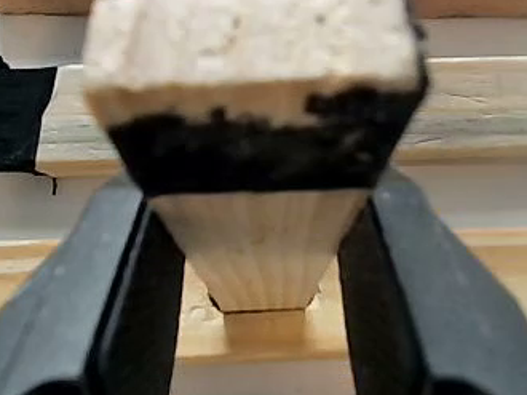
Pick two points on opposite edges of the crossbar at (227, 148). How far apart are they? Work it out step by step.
Real span ≈ 3.3 cm
Opposite edges: (118, 154), (400, 139)
Span in pixels = √((400 - 118)² + (154 - 139)²) = 282 px
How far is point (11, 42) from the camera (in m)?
0.171
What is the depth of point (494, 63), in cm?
15.5
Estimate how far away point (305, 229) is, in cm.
7.0
